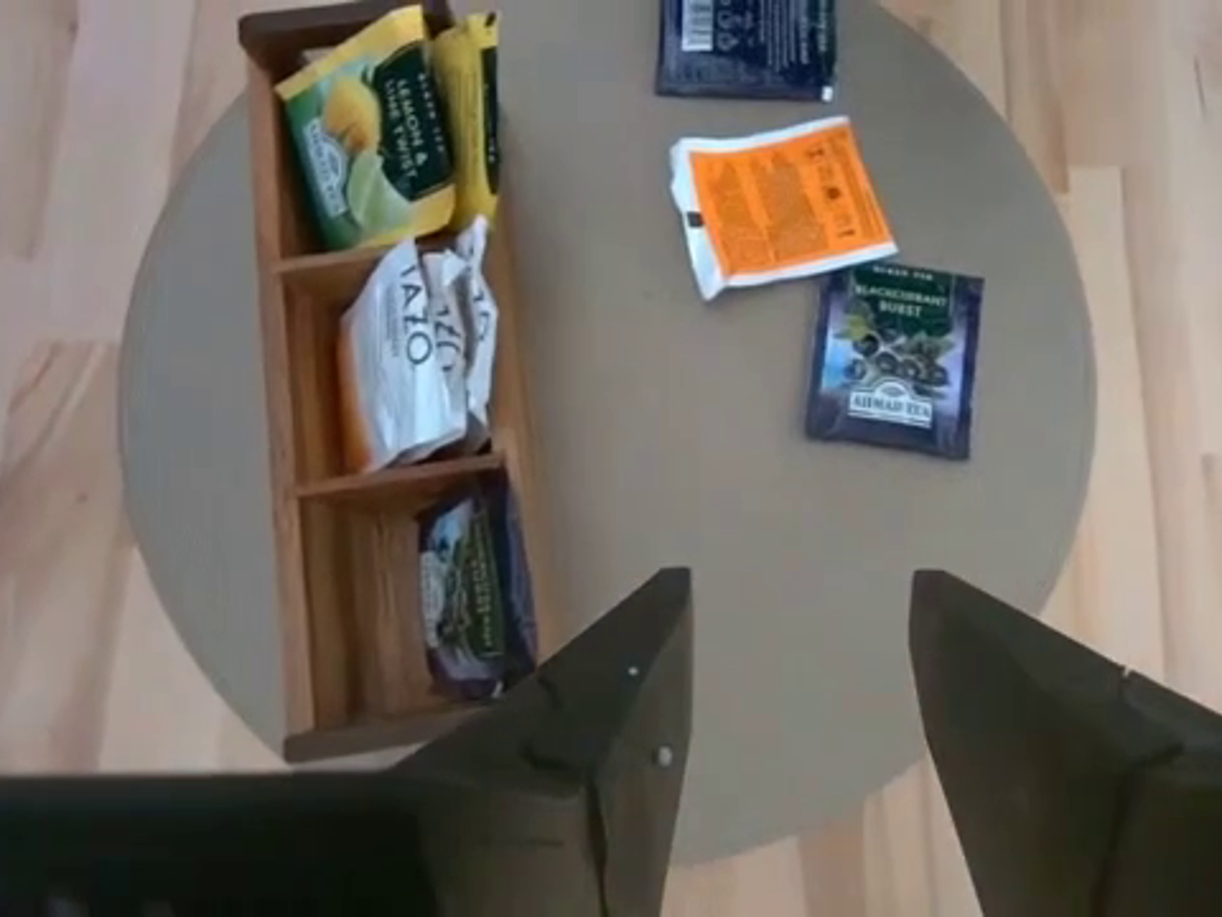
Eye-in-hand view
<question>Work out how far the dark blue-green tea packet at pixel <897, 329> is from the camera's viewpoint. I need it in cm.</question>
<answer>Approximately 32.3 cm.</answer>
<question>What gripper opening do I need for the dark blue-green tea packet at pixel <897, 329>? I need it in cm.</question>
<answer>I'd say 6.2 cm.</answer>
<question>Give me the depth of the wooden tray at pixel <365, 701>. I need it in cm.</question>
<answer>Looks like 28.3 cm.</answer>
